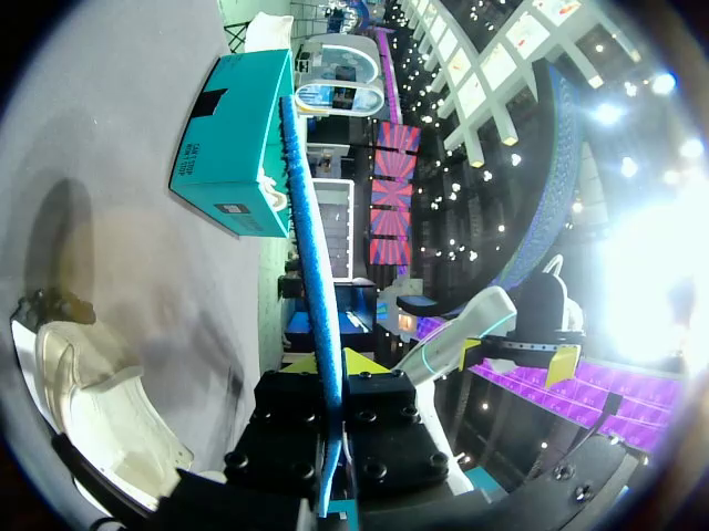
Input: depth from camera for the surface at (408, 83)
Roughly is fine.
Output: Its depth is about 240in.
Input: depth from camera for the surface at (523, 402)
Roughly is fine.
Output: Its depth is about 117in.
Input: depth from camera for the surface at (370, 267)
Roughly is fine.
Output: Its depth is about 278in.
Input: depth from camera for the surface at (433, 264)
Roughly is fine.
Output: Its depth is about 257in.
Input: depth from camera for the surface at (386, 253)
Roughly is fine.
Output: Its depth is about 275in.
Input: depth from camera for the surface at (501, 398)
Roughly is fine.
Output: Its depth is about 139in.
